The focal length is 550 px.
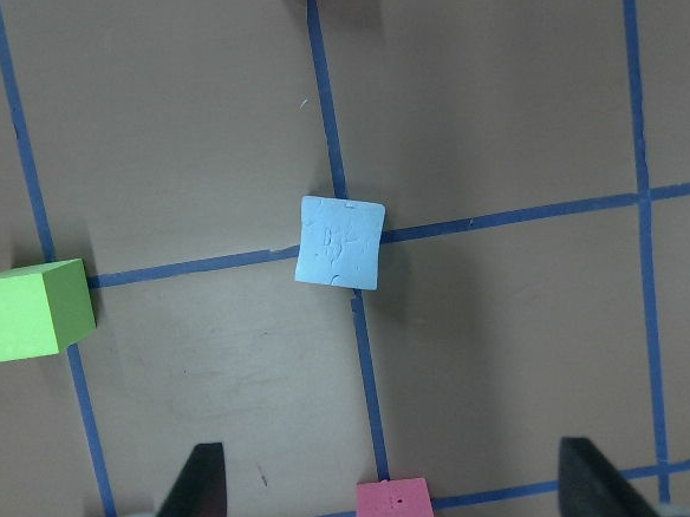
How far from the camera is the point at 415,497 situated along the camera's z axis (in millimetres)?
452

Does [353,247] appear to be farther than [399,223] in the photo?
No

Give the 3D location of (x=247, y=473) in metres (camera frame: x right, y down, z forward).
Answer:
(-0.084, 0.186, 0.474)

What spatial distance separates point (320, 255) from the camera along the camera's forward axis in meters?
0.390

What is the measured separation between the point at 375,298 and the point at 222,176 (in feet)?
0.517

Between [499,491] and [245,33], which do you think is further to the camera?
[499,491]

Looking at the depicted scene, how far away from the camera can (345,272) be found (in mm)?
394

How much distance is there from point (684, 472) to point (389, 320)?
0.293 m

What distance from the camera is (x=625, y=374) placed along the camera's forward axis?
46.2 centimetres

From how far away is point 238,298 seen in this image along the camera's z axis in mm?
452

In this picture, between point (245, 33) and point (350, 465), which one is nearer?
point (245, 33)

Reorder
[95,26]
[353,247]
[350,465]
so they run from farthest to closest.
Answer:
[350,465], [95,26], [353,247]

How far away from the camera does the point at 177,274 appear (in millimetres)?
448

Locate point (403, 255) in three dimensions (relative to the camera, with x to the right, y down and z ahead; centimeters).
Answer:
(4.8, -0.2, 44.7)

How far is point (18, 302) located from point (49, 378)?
111 millimetres

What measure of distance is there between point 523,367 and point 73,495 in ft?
1.323

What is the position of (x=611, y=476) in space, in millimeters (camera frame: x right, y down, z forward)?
(59, 48, 121)

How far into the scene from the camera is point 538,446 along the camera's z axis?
471mm

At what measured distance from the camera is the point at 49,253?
44.5 centimetres

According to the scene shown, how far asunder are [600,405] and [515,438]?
7.7 centimetres

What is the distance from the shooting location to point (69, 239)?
0.444m

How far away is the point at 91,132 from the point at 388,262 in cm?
25.7

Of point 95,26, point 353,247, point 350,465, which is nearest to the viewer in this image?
point 353,247
